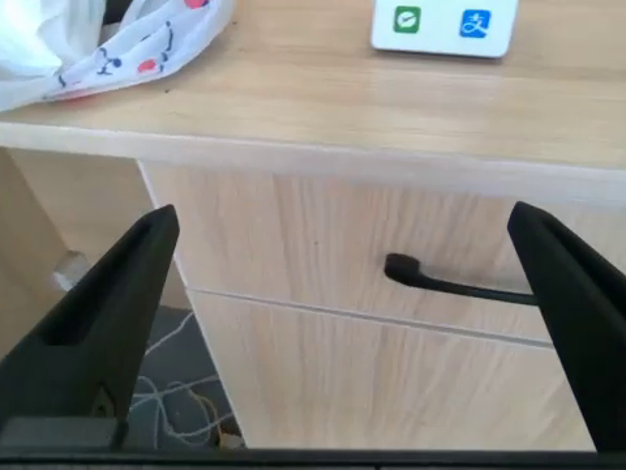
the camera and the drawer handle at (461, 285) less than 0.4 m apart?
Yes

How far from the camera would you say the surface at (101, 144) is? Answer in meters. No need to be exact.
I'd say 0.24 m.

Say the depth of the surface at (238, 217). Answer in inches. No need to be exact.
About 10 in from the camera.

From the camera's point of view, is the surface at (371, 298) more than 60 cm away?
No

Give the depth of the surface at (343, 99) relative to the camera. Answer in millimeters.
It's 256 mm away.

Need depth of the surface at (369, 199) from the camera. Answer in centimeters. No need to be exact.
That's 23 cm.

